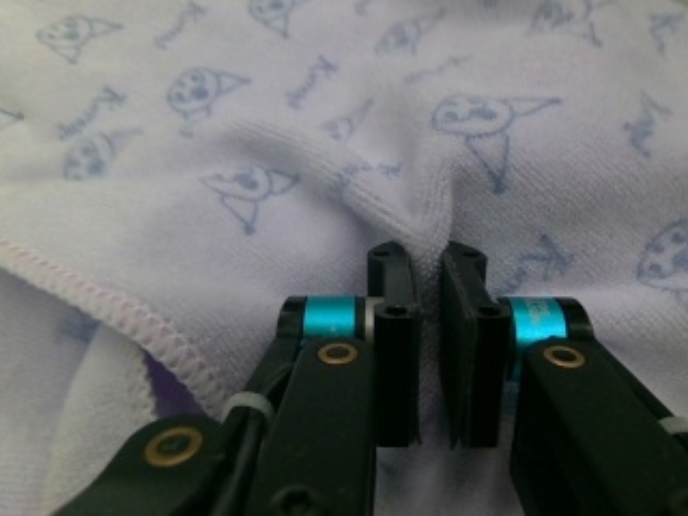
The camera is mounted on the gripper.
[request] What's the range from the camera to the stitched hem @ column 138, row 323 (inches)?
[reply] 3.6 inches
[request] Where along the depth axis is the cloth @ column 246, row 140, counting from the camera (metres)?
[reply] 0.140 metres
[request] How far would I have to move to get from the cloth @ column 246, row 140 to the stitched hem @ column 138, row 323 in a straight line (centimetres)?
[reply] 6.8 centimetres
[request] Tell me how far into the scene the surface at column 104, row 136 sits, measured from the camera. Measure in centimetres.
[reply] 16.0 centimetres
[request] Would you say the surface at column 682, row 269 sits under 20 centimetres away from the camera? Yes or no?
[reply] yes
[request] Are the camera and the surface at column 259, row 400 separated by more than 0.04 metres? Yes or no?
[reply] yes
